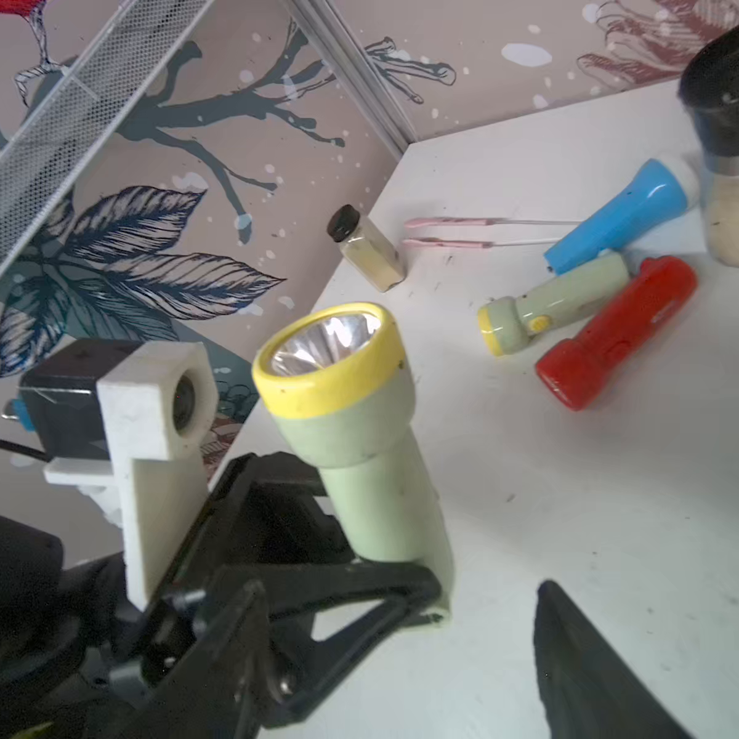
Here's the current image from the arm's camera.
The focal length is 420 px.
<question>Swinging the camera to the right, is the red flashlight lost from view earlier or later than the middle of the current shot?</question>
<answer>later</answer>
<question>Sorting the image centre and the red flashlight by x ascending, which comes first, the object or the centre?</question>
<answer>the centre</answer>
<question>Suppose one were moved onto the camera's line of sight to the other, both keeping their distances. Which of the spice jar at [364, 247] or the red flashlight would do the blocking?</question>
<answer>the red flashlight</answer>
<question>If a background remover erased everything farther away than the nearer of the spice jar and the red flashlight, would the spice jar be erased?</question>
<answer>yes</answer>
